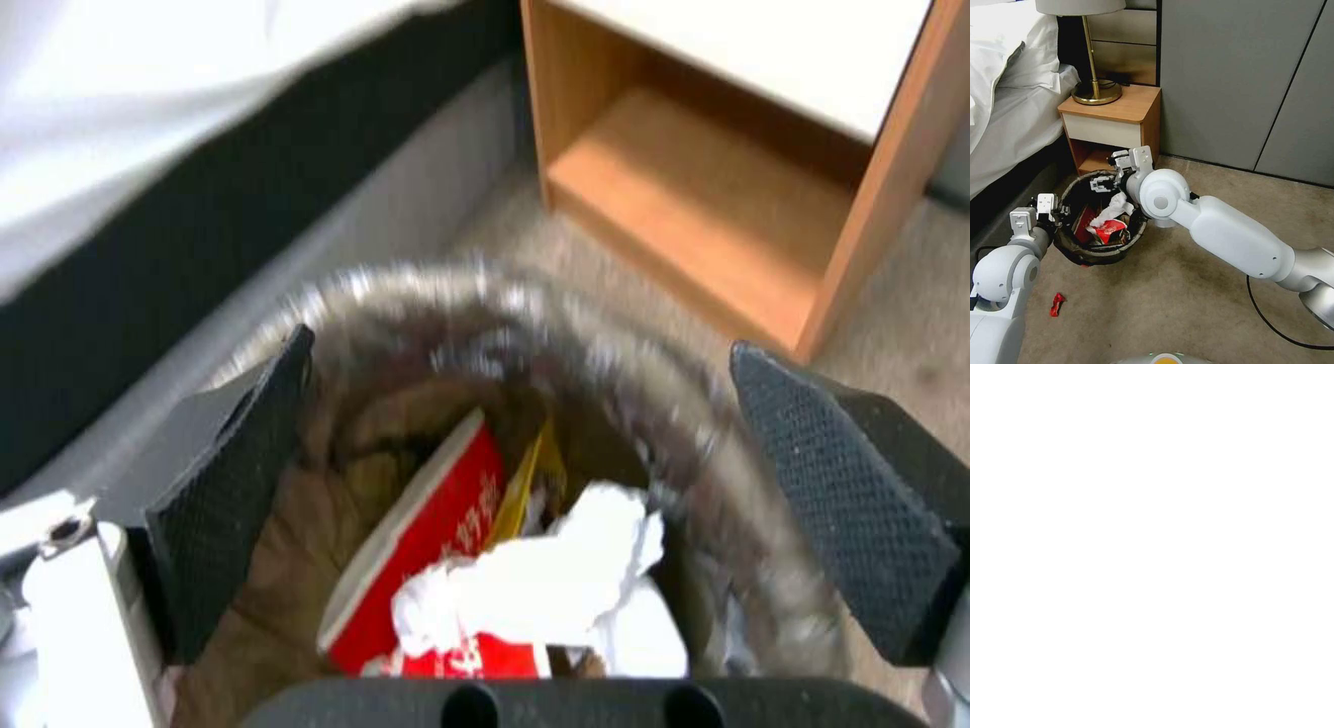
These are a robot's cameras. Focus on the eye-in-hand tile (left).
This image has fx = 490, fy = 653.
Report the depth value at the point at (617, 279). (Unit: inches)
~24.6 in
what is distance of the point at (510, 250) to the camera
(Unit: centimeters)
~67.1 cm
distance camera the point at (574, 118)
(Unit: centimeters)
~63.7 cm
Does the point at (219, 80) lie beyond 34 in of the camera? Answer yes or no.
no
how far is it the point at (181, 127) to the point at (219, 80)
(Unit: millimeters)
~40 mm
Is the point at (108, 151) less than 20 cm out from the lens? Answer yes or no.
no
